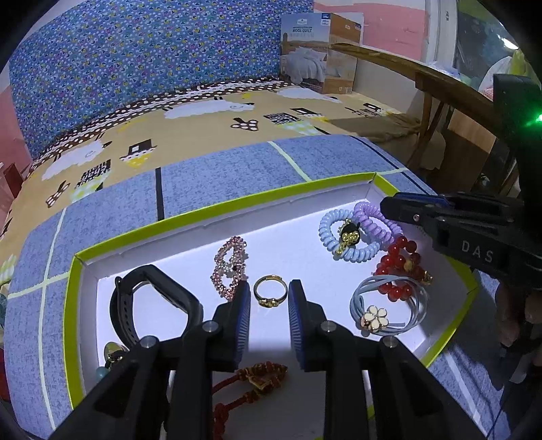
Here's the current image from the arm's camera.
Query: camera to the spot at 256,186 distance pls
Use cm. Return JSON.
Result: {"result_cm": 20.6}
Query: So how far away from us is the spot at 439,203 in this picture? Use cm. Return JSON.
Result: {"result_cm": 11.1}
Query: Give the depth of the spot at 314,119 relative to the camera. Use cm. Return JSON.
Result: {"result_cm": 56.9}
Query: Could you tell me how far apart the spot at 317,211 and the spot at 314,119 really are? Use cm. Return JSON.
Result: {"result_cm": 51.9}
